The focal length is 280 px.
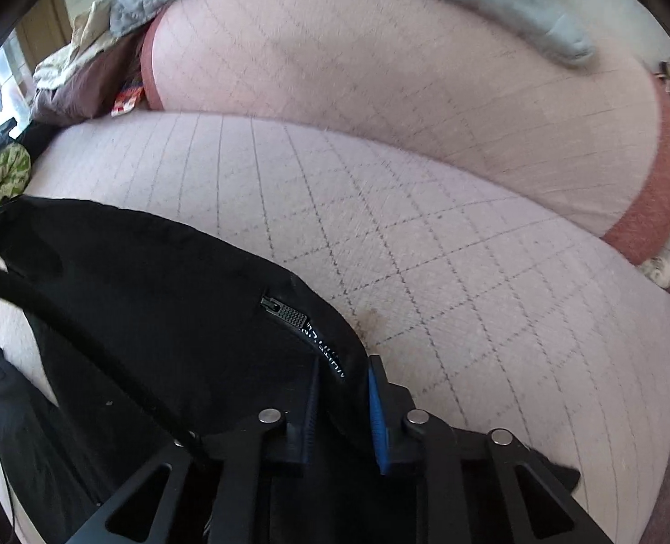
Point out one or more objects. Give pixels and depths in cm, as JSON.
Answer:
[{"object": "pants", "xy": [171, 295], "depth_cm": 14.9}]

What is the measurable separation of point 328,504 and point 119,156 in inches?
15.78

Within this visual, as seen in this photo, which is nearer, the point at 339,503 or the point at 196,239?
the point at 339,503

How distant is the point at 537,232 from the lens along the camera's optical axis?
0.181 m

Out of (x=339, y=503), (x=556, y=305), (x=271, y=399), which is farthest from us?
(x=556, y=305)

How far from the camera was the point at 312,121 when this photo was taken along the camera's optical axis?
266mm

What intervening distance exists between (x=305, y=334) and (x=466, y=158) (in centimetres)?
21.2

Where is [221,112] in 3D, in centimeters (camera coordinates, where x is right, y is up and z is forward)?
(-14.8, 21.1, 30.0)

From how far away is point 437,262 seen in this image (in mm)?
163

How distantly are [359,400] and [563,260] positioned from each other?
191mm

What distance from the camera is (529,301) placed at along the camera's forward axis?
0.483 feet

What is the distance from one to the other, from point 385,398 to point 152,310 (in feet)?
0.467

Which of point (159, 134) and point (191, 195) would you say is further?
point (159, 134)

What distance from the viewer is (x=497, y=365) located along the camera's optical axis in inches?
5.02

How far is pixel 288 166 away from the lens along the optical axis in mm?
213

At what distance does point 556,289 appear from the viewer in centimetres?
15.2

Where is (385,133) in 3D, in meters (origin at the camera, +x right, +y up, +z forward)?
(0.048, 0.135, 0.244)

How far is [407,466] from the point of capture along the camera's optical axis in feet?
0.203
